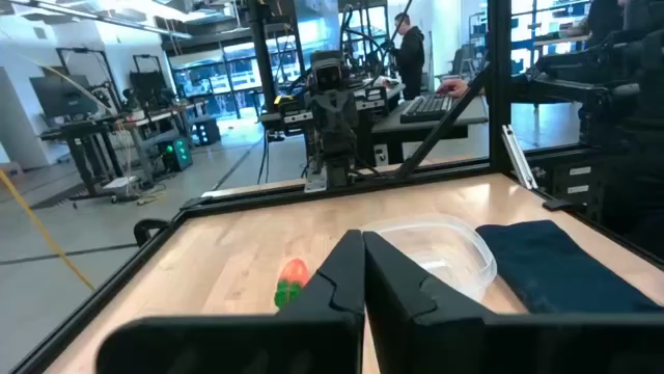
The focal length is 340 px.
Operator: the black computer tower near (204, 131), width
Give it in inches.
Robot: 15.3 inches
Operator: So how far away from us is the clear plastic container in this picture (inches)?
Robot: 19.4 inches
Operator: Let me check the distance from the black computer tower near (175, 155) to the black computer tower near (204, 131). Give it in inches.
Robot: 28.8 inches
